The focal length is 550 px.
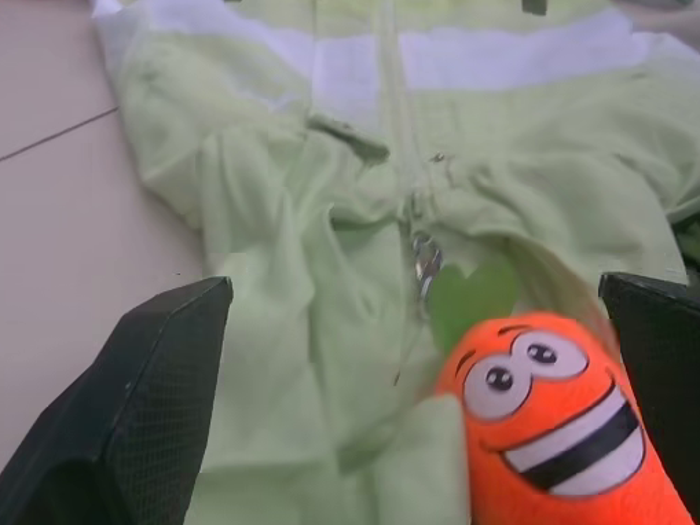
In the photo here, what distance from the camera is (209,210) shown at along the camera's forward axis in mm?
218

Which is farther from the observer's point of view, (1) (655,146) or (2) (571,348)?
(1) (655,146)

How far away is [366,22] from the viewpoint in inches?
15.40

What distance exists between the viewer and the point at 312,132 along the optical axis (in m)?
0.252

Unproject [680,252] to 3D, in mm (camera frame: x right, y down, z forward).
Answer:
(144, -4, 234)

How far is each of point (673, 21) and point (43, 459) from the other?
0.520m

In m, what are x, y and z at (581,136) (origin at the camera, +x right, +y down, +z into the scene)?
(0.120, -0.065, 0.278)

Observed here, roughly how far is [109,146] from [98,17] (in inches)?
5.48

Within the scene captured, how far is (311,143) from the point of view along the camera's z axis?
0.809ft

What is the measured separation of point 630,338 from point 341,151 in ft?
0.580

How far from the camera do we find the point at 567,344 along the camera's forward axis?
15.6cm

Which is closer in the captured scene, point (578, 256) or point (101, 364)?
point (101, 364)

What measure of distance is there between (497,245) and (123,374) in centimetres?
18.7

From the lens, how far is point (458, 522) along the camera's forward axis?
0.440 ft

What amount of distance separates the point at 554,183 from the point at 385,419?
0.148 meters

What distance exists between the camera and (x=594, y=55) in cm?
36.2

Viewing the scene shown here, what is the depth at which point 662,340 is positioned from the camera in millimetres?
83

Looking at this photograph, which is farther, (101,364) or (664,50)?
(664,50)

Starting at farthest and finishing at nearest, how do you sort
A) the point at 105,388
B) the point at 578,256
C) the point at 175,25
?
the point at 175,25 → the point at 578,256 → the point at 105,388

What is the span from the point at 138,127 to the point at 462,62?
208 mm

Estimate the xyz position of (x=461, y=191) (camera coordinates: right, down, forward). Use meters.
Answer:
(0.051, -0.032, 0.246)

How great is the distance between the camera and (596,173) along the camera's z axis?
24.5 cm

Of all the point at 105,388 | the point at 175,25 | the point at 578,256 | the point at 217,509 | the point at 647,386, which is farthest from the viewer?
the point at 175,25
